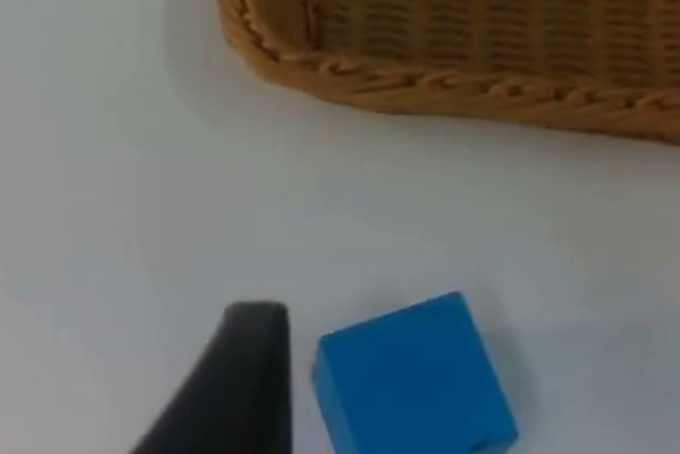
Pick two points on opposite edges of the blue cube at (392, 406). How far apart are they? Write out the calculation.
Actual span: about 5.9 cm
Edges: (327, 429), (496, 371)
Span in the image = sqrt((496 - 327)^2 + (429 - 371)^2) = 179 px
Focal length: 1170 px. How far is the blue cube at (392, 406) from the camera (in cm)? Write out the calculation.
Distance = focal length * actual span / span in the image = 1170 * 5.9 / 179 = 38.6 cm
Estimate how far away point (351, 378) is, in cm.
36.5
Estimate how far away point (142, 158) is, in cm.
44.9
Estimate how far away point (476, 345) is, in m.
0.37
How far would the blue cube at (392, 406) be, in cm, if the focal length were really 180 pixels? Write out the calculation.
Distance = focal length * actual span / span in the image = 180 * 5.9 / 179 = 5.9 cm
